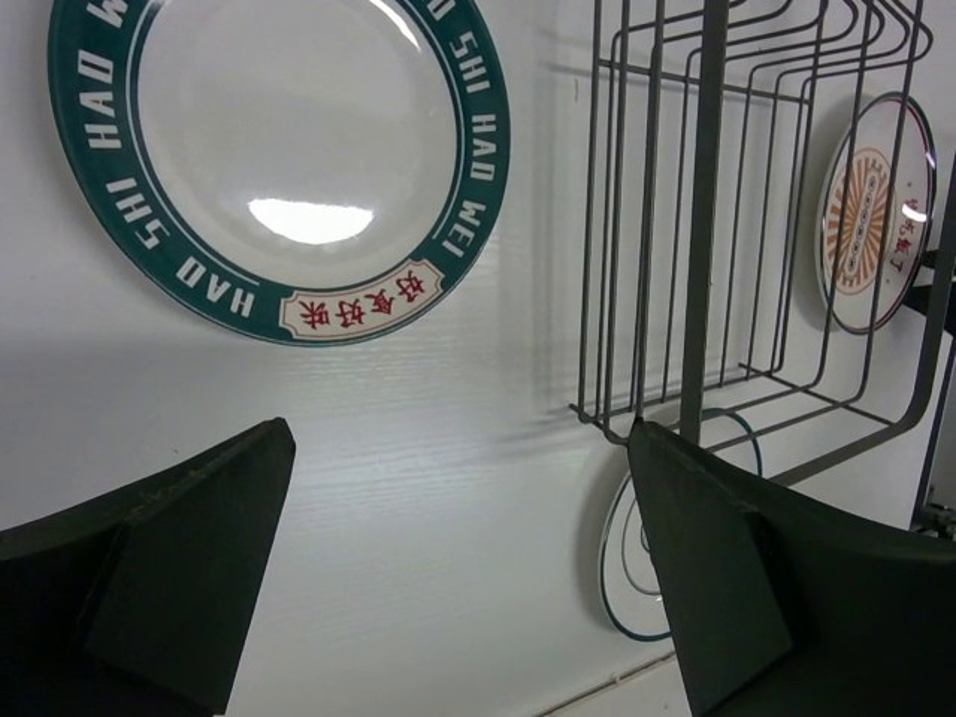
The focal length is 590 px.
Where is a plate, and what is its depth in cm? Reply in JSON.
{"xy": [293, 160], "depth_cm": 24.3}
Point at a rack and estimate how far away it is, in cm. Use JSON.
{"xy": [695, 245], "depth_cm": 23.5}
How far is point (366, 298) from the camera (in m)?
0.27
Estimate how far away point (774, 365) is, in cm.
47.7
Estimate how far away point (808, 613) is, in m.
0.07
